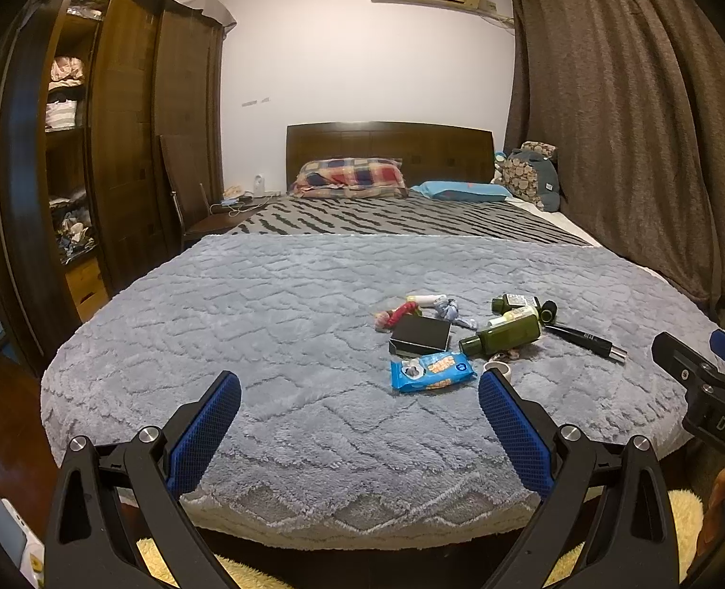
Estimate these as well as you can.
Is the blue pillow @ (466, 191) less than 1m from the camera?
no

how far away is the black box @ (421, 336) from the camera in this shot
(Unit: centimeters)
~36.5cm

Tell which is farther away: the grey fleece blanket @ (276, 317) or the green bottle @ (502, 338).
the grey fleece blanket

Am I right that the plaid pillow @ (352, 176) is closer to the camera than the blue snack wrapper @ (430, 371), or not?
no

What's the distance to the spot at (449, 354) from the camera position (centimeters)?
~32.5cm

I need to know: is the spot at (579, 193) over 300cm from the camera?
no

